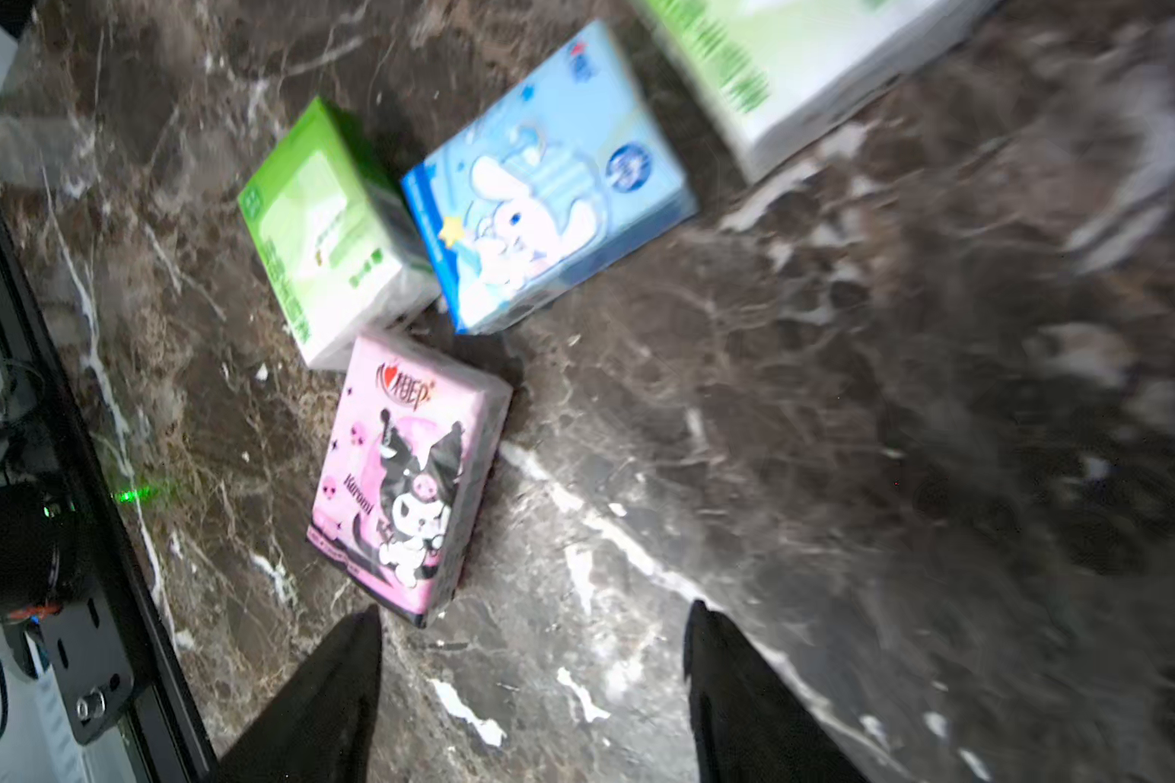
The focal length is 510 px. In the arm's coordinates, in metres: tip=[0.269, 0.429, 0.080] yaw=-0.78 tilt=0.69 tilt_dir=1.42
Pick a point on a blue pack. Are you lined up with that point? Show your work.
Blue pack: at (557, 185)
Going straight down, the gripper lands at: (625, 537)
Error right in the picture ~ -0.008 m
Error up in the picture ~ 0.091 m
Picture right, in the arm's axes = (cos(yaw), sin(yaw)) = (cos(-0.78), sin(-0.78)) = (0.711, -0.703)
Picture up, in the arm's axes = (-sin(yaw), cos(yaw)) = (0.703, 0.711)
Move = error right * picture right + error up * picture up = -0.008 * (0.711, -0.703) + 0.091 * (0.703, 0.711) = (0.058, 0.070) m
New position = tip + move = (0.269, 0.429) + (0.058, 0.070) = (0.327, 0.499) m
Length of the move = sqrt(0.058**2 + 0.070**2) = 0.091 m
Lined up (within 0.02 m)? 0.091 >= 0.02, so no
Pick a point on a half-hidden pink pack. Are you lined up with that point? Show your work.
Half-hidden pink pack: at (420, 413)
Going straight down, the gripper lands at: (625, 537)
Error right in the picture ~ -0.052 m
Error up in the picture ~ 0.034 m
Picture right, in the arm's axes = (cos(yaw), sin(yaw)) = (cos(-0.78), sin(-0.78)) = (0.711, -0.703)
Picture up, in the arm's axes = (-sin(yaw), cos(yaw)) = (0.703, 0.711)
Move = error right * picture right + error up * picture up = -0.052 * (0.711, -0.703) + 0.034 * (0.703, 0.711) = (-0.013, 0.061) m
New position = tip + move = (0.269, 0.429) + (-0.013, 0.061) = (0.256, 0.490) m
Length of the move = sqrt((-0.013)**2 + 0.061**2) = 0.062 m
Lined up (within 0.02 m)? 0.062 >= 0.02, so no
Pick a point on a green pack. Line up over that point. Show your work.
Green pack: at (333, 233)
Going straight down, the gripper lands at: (625, 537)
Error right in the picture ~ -0.087 m
Error up in the picture ~ 0.088 m
Picture right, in the arm's axes = (cos(yaw), sin(yaw)) = (cos(-0.78), sin(-0.78)) = (0.711, -0.703)
Picture up, in the arm's axes = (-sin(yaw), cos(yaw)) = (0.703, 0.711)
Move = error right * picture right + error up * picture up = -0.087 * (0.711, -0.703) + 0.088 * (0.703, 0.711) = (0.000, 0.124) m
New position = tip + move = (0.269, 0.429) + (0.000, 0.124) = (0.269, 0.553) m
Length of the move = sqrt(0.000**2 + 0.124**2) = 0.124 m
Lined up before the move (within 0.02 m)? 0.124 >= 0.02, so no
